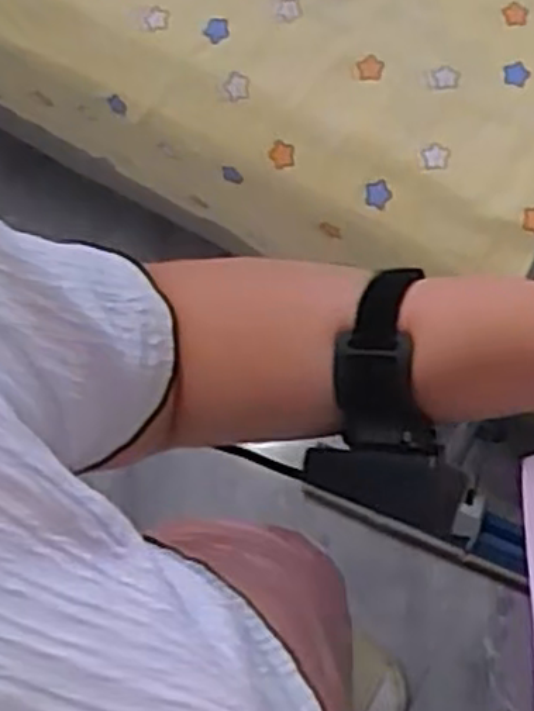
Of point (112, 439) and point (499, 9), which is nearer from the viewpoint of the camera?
point (112, 439)

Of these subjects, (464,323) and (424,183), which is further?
(424,183)

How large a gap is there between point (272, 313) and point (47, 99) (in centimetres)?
85.4

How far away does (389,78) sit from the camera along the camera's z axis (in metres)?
1.01

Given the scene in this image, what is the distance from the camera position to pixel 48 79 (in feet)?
3.68

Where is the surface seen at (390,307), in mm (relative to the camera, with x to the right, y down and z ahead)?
(56, -22, 426)

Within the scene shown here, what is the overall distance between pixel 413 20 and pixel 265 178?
24.4 centimetres

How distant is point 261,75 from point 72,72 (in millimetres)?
227

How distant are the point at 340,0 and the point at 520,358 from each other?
76.0cm

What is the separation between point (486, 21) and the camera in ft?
3.33

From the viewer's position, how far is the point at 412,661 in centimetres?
143.8

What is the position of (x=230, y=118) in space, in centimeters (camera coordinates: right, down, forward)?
(-4.0, -25.7, 102.1)

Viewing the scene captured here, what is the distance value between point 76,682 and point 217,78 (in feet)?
2.79

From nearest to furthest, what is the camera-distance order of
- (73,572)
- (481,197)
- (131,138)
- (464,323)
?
(73,572)
(464,323)
(481,197)
(131,138)

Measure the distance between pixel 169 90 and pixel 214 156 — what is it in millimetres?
88

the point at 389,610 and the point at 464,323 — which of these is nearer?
the point at 464,323

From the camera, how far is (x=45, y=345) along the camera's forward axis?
331mm

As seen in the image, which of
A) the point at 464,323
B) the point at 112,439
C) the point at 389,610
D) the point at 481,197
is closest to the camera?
the point at 112,439

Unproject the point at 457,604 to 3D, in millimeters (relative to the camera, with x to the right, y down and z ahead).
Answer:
(277, 356, 1425)

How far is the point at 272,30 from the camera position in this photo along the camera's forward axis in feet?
3.35

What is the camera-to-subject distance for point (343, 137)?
998 millimetres

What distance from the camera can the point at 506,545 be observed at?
1.35 meters

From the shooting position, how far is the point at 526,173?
38.86 inches
